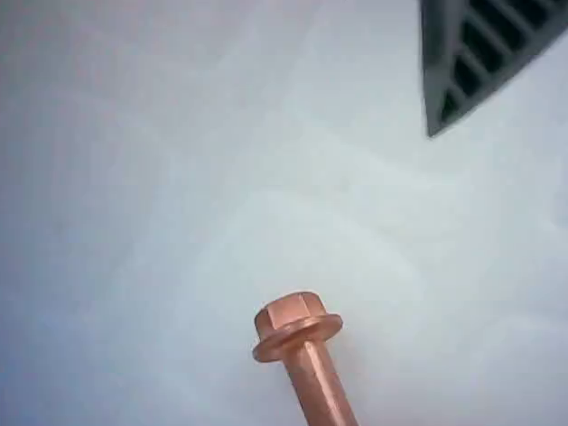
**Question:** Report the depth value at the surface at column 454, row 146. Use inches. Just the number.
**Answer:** 8.6

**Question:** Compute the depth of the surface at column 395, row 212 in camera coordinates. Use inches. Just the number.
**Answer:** 8.7

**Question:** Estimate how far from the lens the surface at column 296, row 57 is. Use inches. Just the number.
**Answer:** 8.1

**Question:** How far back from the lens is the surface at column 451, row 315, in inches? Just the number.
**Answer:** 9.0

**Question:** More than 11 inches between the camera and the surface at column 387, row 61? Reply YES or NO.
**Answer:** NO

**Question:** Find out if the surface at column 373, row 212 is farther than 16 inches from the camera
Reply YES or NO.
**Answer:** NO

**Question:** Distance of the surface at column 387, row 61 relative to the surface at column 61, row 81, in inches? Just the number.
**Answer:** 6.4

